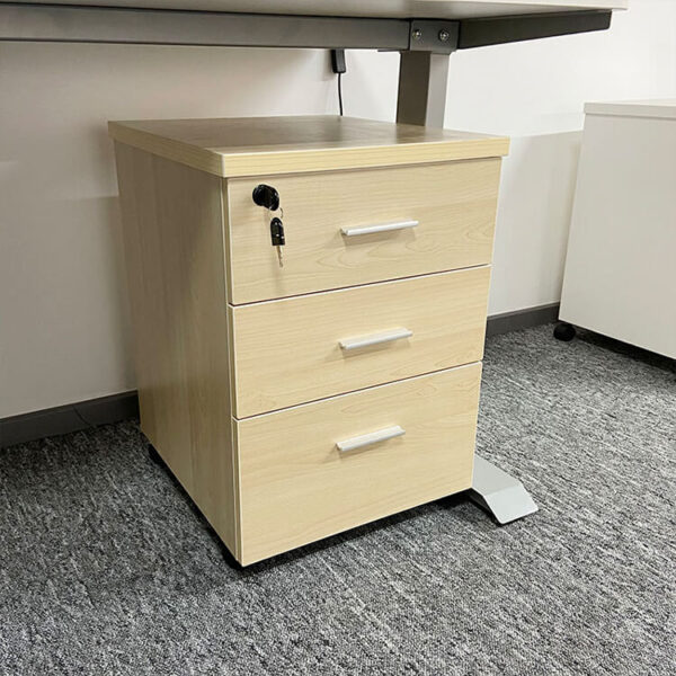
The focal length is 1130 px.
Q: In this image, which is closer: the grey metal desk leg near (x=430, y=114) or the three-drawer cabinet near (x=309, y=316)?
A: the three-drawer cabinet
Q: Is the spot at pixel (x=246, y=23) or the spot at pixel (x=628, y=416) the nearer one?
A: the spot at pixel (x=246, y=23)
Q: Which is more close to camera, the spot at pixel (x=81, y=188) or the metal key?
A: the metal key
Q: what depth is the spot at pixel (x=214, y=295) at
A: about 1.44 meters
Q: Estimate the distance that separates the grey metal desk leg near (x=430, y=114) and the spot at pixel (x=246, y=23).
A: about 0.34 meters
